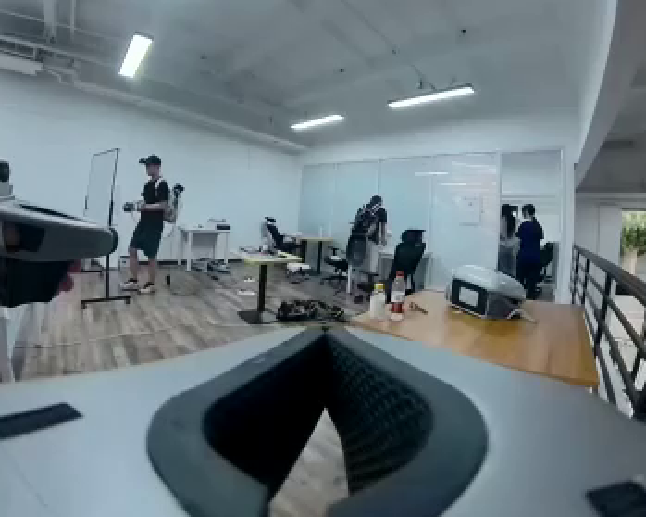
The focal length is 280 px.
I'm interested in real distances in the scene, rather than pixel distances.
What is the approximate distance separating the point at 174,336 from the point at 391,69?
15.038 feet

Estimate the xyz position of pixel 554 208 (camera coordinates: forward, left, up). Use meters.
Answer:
(3.670, -3.732, 0.615)

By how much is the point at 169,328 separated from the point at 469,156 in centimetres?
463.8

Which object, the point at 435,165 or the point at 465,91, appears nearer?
the point at 465,91

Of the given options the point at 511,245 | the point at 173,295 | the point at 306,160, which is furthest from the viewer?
the point at 306,160

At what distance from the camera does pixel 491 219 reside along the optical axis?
3.786 meters

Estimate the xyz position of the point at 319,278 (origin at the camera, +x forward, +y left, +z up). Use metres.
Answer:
(5.273, 0.070, -0.384)

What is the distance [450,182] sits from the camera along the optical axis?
415.2 centimetres

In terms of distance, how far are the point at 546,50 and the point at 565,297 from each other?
346.7cm

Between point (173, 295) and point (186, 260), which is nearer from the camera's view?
point (173, 295)

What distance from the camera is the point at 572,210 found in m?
2.990

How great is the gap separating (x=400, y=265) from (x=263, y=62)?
12.751 ft

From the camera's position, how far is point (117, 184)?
404.4 centimetres

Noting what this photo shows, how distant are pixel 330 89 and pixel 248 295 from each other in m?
3.794

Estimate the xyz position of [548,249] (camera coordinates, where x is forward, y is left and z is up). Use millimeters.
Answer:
(4035, -3845, -31)

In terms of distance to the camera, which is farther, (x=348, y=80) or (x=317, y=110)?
(x=317, y=110)

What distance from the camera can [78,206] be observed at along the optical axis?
12.015 ft

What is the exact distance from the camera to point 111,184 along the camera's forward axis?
260.5 cm

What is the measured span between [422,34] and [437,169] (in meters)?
2.177

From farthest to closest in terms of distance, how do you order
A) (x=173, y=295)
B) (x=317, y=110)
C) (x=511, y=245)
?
(x=317, y=110)
(x=511, y=245)
(x=173, y=295)

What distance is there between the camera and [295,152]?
20.914 ft

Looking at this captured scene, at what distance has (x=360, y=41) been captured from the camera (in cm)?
314.5

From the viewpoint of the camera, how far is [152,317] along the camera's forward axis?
2775 millimetres
